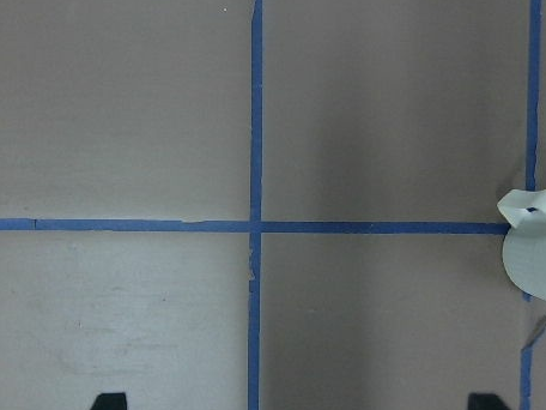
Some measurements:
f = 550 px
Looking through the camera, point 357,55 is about 48.3 cm away.
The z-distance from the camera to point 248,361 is 48.7 cm.
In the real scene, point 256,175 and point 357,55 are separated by 13.5 cm, point to point.
